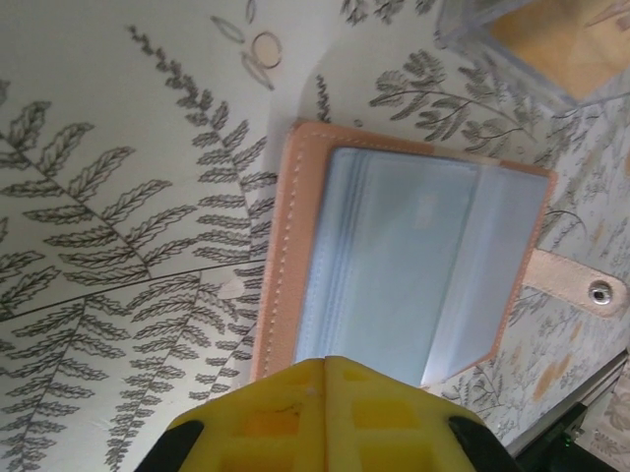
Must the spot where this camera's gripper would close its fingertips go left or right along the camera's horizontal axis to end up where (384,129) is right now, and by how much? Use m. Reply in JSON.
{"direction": "right", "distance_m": 0.018}

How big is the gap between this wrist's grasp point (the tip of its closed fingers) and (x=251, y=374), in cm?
2.4

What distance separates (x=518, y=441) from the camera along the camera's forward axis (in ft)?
1.141

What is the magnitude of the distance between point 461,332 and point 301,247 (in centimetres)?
10.2

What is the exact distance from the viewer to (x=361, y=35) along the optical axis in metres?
0.099

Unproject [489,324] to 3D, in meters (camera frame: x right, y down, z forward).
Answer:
(0.085, 0.044, 0.189)

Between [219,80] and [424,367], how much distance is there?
0.426 ft

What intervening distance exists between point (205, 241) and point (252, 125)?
2.9 centimetres

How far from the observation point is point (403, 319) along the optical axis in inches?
5.18

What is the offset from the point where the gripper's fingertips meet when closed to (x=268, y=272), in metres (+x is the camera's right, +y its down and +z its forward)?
(-0.015, -0.025, 0.004)

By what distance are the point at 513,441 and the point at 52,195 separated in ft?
1.292

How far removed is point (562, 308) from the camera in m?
0.295

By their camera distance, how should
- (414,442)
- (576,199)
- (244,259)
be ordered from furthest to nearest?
(576,199), (244,259), (414,442)

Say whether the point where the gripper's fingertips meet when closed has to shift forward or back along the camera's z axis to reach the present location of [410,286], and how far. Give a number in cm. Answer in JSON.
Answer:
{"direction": "forward", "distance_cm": 3.5}

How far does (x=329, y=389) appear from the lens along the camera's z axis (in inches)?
2.91

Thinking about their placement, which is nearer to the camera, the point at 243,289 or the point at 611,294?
the point at 243,289

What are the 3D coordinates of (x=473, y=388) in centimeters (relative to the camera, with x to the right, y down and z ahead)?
(9.5, 9.3, 23.2)

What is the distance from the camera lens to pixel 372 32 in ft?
0.332

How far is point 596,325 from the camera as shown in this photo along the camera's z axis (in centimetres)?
39.2

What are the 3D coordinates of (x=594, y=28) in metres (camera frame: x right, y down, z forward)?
(0.092, -0.070, 0.127)

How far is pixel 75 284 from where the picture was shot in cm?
7.6

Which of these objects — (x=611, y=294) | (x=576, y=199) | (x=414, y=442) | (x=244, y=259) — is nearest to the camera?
(x=414, y=442)

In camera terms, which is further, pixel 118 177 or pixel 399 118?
pixel 399 118

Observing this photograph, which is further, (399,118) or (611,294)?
(611,294)

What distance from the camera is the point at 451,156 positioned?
5.14 inches

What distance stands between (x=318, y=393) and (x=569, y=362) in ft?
1.308
